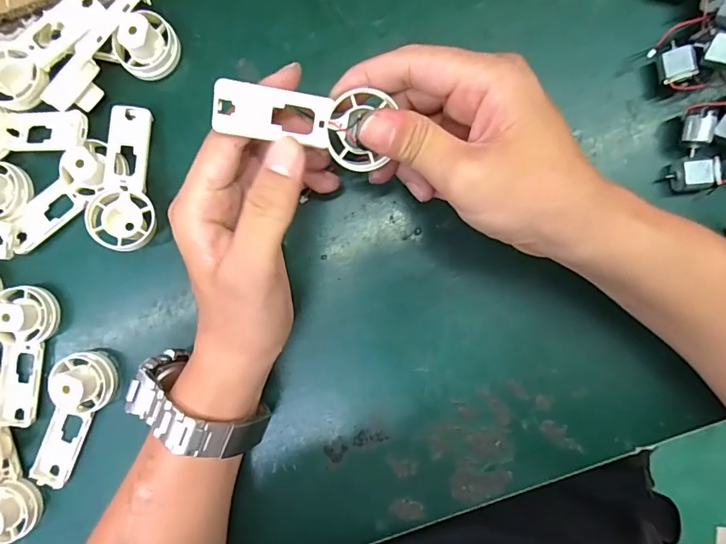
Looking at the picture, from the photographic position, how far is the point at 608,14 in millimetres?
301

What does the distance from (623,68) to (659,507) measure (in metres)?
0.40

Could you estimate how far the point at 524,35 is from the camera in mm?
304

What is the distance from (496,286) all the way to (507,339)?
0.04 m

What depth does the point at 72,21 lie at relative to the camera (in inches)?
11.27

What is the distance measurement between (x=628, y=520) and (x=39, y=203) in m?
0.53

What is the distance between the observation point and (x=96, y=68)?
285 millimetres

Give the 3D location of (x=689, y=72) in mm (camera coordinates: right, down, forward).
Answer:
(191, -117, 277)

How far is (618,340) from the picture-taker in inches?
11.84

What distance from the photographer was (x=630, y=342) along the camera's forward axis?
0.30 metres

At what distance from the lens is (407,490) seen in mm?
303

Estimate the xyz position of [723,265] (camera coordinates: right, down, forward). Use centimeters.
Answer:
(16.5, -0.3, 21.7)

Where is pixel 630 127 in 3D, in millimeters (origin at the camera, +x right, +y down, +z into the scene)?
(169, -92, 297)

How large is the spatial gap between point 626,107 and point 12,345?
1.413ft

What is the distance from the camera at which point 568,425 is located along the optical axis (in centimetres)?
30.2

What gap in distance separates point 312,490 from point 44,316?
213 mm

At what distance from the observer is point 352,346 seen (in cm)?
30.4

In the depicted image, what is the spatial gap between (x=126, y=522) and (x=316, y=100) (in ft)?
0.80
